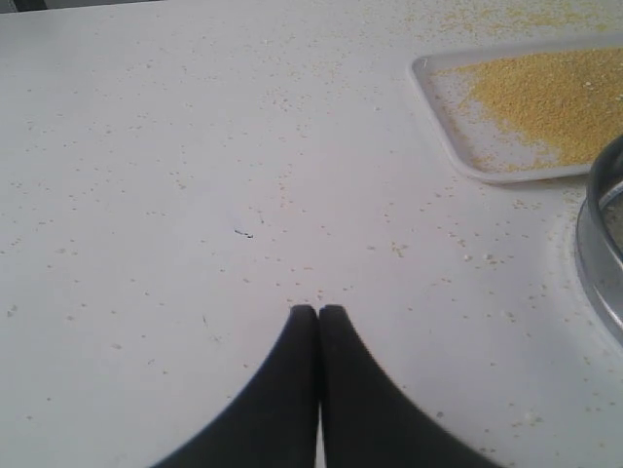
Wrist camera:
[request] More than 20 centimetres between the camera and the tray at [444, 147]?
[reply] yes
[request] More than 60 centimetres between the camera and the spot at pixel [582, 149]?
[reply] no
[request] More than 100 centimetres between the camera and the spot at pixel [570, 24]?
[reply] no
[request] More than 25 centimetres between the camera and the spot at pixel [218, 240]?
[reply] yes
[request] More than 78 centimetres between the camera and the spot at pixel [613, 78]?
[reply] no
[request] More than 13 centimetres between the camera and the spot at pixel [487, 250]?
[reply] yes
